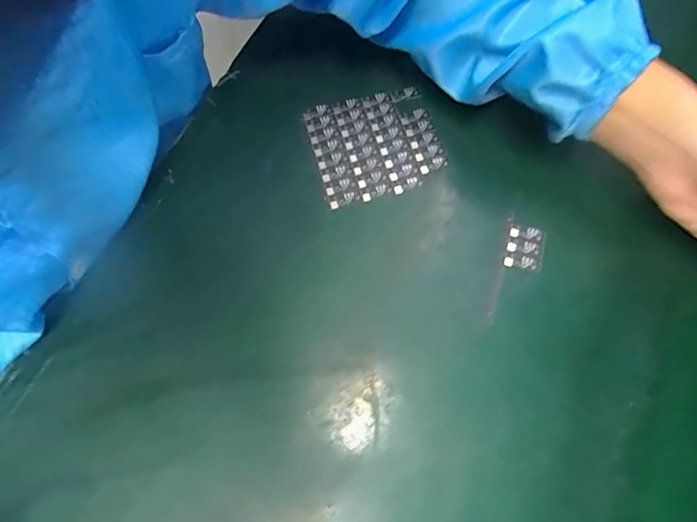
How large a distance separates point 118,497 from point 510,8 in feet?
1.31

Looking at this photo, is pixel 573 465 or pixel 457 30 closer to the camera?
pixel 573 465

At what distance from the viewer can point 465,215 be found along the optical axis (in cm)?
35.9

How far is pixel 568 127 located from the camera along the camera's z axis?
1.042 feet

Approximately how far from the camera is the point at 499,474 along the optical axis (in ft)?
0.97

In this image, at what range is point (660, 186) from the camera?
311mm

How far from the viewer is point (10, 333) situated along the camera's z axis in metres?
0.30

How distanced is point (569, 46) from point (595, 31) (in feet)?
0.06

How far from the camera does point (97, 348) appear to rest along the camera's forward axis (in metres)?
0.32

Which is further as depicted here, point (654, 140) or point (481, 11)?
point (481, 11)

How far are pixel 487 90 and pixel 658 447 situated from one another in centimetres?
26.7

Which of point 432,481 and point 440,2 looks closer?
point 432,481

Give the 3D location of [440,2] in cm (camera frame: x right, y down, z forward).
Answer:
(6.7, -19.0, 34.9)

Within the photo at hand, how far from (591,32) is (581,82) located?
33 mm

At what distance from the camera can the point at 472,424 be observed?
12.25 inches

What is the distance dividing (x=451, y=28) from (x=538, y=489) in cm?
32.2

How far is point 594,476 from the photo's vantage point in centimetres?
29.0

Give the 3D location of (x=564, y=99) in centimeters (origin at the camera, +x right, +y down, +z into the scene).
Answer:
(14.2, -10.6, 31.2)

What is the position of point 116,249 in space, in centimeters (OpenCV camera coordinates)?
(-16.6, -0.8, 34.0)

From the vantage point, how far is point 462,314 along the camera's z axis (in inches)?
13.25

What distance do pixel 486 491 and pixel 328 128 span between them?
0.28 m
